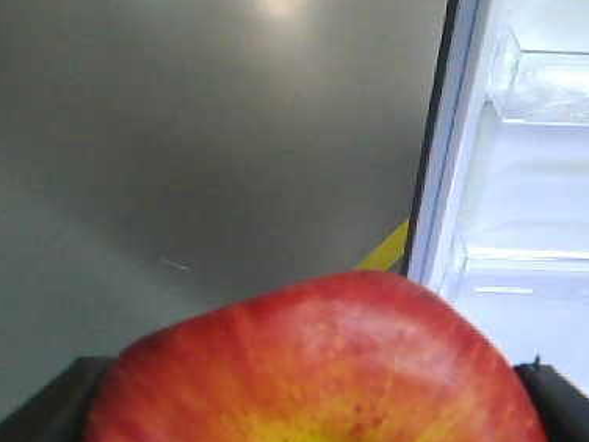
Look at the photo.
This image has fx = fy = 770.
Which is at a greater distance from the camera, the point at x=22, y=170 or the point at x=575, y=157?
Answer: The point at x=22, y=170
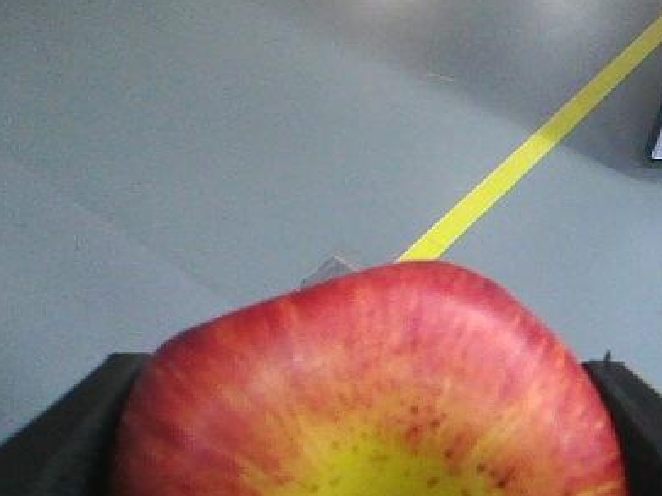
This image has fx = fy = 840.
Which is at a greater distance from the camera, the point at x=434, y=398 or the point at x=56, y=7?
Answer: The point at x=56, y=7
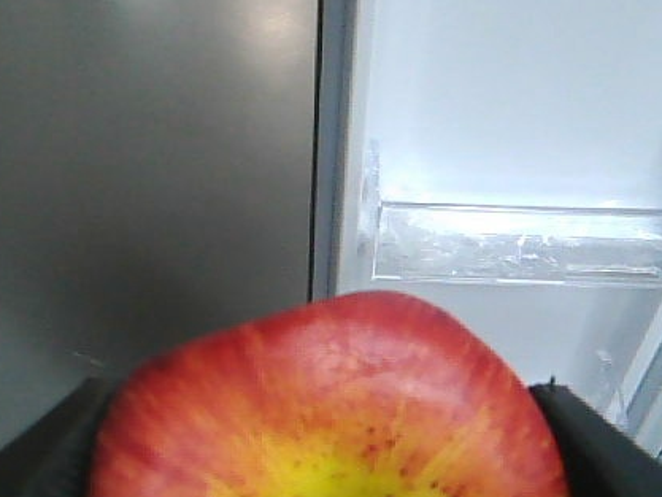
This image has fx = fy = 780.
Which is at a greater distance from the camera, the point at x=492, y=153 or the point at x=427, y=313?
Answer: The point at x=492, y=153
